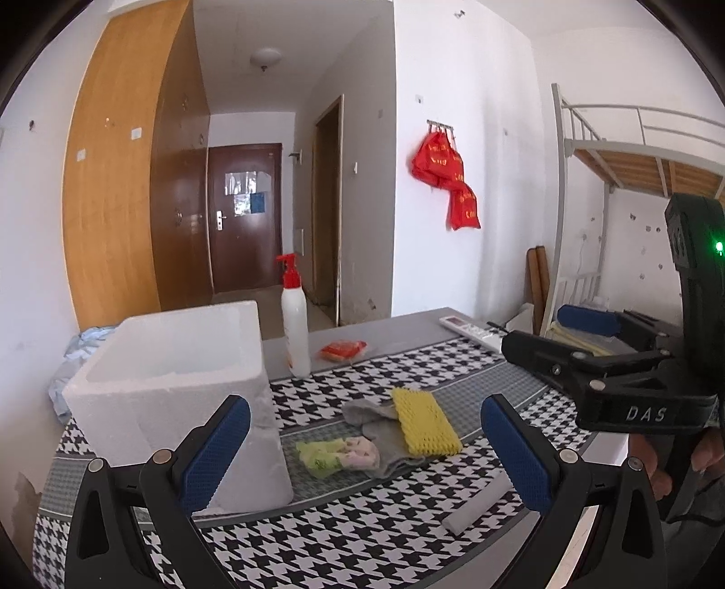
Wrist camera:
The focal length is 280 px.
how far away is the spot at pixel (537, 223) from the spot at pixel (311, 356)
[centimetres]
236.3 cm
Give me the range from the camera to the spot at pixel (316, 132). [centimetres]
238.0 cm
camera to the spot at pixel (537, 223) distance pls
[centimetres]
200.8 cm
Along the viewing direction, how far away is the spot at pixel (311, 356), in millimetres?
519 mm
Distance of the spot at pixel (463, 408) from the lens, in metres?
0.373 m
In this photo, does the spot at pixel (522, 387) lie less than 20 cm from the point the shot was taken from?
no
